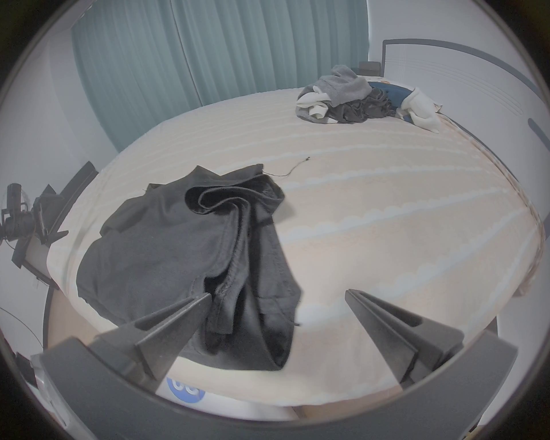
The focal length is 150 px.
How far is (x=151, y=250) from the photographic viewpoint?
135 millimetres

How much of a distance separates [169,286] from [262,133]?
1.141 feet

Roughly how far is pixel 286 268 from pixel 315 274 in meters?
0.026

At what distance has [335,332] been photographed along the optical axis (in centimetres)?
9.2

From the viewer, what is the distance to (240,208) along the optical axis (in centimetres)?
15.0

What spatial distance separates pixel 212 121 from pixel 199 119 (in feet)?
0.596

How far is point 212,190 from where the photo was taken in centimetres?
14.1

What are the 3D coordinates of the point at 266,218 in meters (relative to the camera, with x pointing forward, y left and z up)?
(0.157, 0.008, 0.001)

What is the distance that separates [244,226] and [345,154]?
208mm

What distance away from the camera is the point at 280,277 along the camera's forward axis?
12.1cm

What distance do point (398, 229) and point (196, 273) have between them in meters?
0.204

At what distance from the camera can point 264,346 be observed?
8.6 cm

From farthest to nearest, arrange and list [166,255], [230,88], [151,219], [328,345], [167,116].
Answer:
[167,116] → [230,88] → [151,219] → [166,255] → [328,345]

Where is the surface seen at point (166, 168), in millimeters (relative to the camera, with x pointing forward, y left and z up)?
(296, 258, 123)

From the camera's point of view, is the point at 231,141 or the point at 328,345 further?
the point at 231,141

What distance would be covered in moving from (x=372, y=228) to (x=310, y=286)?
0.089m

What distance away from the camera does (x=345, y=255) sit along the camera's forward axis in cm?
12.7

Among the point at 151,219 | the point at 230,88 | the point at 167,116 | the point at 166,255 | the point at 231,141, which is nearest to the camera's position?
the point at 166,255

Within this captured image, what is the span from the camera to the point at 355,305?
0.076 metres

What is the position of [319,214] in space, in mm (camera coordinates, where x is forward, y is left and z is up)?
(160, -50, 6)

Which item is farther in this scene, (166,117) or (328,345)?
(166,117)

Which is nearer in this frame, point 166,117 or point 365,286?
point 365,286

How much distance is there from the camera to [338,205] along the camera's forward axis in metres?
0.164
